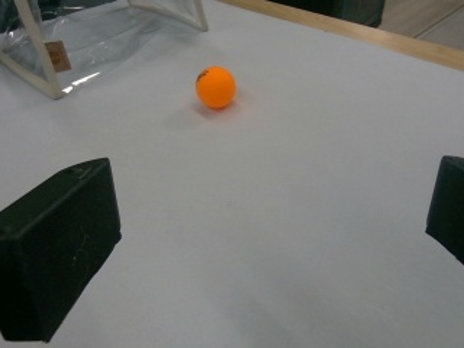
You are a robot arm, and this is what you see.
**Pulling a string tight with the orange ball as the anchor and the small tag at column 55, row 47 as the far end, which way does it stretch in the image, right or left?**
left

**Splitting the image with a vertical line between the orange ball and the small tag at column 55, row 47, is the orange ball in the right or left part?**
right

